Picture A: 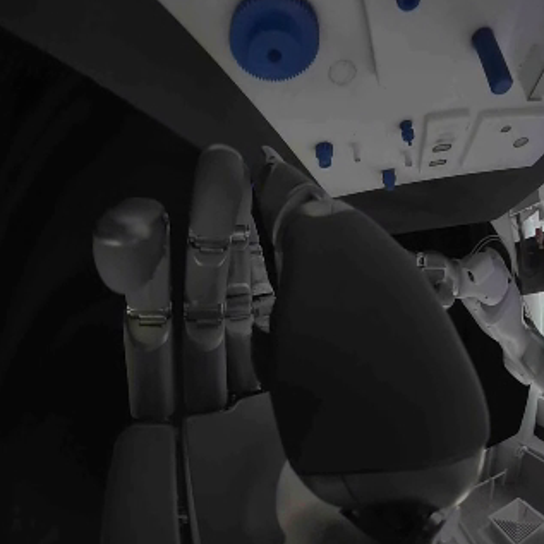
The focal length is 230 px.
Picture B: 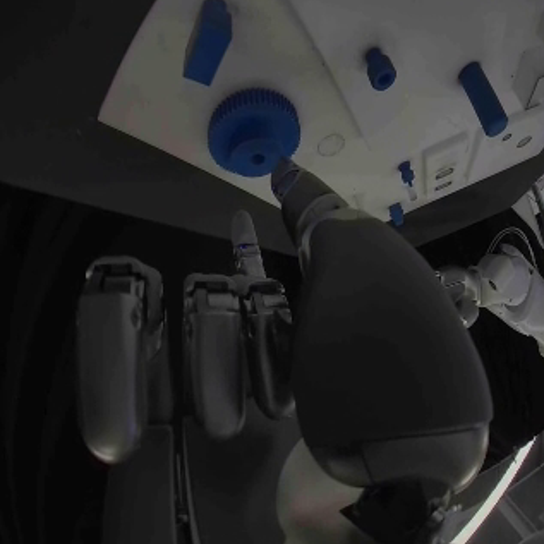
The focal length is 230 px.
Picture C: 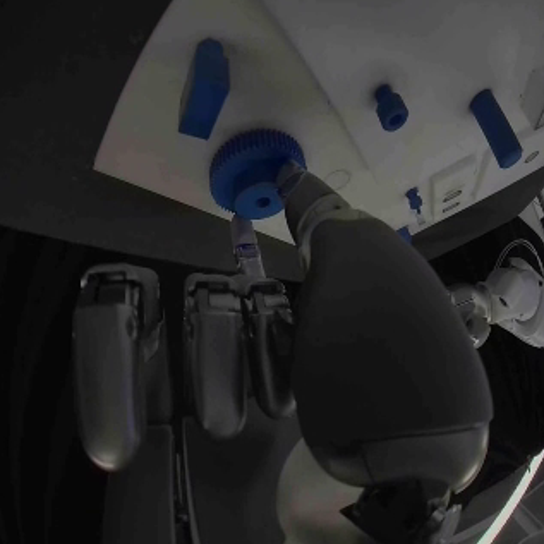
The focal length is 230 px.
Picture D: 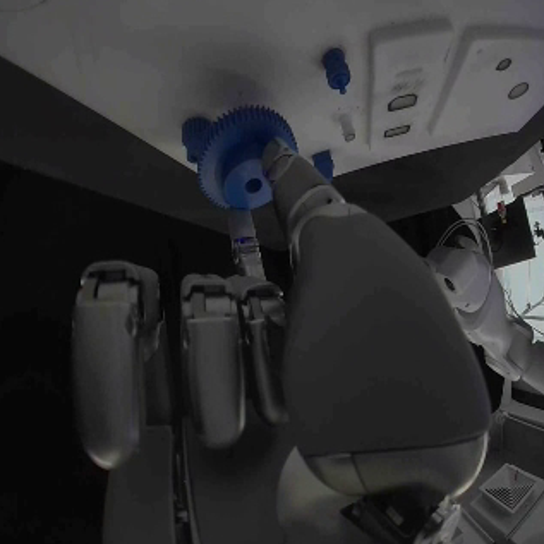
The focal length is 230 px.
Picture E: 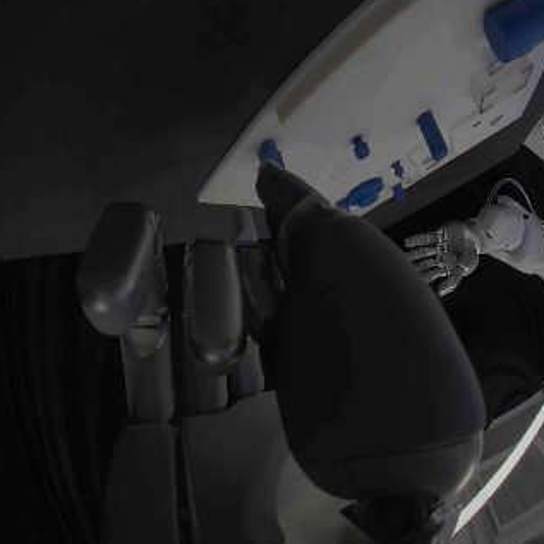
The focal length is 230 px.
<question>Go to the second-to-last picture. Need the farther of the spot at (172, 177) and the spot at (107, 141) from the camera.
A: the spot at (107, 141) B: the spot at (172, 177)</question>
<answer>B</answer>
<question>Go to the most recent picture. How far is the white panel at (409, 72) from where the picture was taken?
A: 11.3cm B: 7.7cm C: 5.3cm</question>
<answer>A</answer>
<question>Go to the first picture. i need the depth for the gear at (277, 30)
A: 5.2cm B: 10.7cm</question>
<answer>B</answer>
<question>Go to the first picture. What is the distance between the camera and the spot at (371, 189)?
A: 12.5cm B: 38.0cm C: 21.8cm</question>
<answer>B</answer>
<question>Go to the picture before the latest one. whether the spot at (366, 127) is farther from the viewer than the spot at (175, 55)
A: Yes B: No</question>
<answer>A</answer>
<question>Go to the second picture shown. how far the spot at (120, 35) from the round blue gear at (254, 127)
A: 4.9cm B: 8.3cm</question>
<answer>B</answer>
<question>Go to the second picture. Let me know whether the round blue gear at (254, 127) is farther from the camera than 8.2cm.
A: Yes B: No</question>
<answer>A</answer>
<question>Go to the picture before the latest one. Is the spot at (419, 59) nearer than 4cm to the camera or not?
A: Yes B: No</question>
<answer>B</answer>
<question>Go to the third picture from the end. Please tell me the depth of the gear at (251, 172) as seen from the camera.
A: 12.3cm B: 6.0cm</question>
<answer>A</answer>
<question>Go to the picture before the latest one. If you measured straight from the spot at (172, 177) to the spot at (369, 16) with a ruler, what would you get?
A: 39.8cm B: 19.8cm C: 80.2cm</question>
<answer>B</answer>
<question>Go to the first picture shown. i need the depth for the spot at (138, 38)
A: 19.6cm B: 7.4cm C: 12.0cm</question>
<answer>C</answer>
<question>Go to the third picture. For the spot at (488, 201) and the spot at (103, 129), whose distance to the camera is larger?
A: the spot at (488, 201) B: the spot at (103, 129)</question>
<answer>A</answer>
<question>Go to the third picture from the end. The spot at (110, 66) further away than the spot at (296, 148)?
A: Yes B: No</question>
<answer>B</answer>
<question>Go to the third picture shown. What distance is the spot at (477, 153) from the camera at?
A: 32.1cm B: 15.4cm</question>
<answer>B</answer>
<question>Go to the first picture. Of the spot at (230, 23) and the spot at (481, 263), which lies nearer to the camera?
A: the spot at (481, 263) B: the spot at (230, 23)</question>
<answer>B</answer>
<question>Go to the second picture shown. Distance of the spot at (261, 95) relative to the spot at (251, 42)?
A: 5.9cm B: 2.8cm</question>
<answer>B</answer>
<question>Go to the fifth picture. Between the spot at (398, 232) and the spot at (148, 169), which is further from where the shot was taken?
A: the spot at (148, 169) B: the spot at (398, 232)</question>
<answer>B</answer>
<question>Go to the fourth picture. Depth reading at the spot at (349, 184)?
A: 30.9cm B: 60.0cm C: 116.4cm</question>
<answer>A</answer>
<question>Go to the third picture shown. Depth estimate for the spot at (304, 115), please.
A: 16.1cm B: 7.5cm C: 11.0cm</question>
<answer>C</answer>
